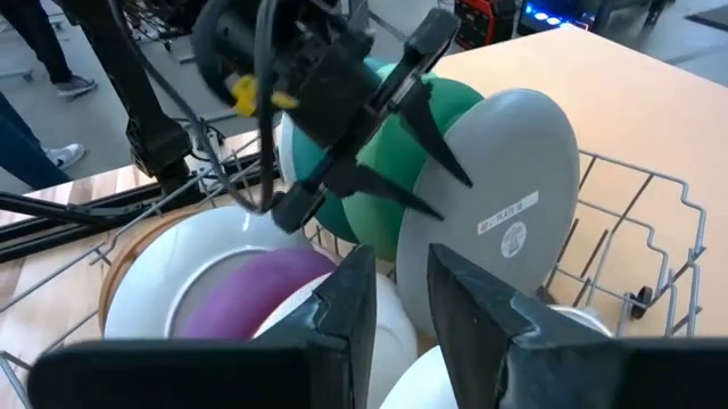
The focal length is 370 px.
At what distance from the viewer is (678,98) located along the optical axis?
802 millimetres

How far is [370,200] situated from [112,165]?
2.15 metres

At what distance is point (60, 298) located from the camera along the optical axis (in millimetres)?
554

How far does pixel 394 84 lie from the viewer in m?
0.25

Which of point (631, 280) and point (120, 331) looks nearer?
point (120, 331)

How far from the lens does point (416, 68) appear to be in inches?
9.81

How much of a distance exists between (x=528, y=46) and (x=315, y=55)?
3.380 feet

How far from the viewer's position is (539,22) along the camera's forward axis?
2640 millimetres

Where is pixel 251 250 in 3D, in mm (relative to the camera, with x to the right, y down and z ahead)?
(-97, 43, 337)

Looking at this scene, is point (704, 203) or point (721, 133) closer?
point (704, 203)

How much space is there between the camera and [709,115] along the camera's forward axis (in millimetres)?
750

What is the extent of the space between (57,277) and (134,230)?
5.06 inches

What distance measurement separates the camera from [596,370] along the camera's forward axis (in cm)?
4.0

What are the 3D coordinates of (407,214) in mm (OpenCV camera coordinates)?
(39, 9, 293)

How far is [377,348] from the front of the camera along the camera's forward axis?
0.30 meters

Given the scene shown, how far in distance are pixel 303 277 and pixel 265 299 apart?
0.03 metres

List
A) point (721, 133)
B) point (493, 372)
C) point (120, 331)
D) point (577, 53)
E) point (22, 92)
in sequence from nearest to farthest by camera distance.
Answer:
point (493, 372) < point (120, 331) < point (721, 133) < point (577, 53) < point (22, 92)

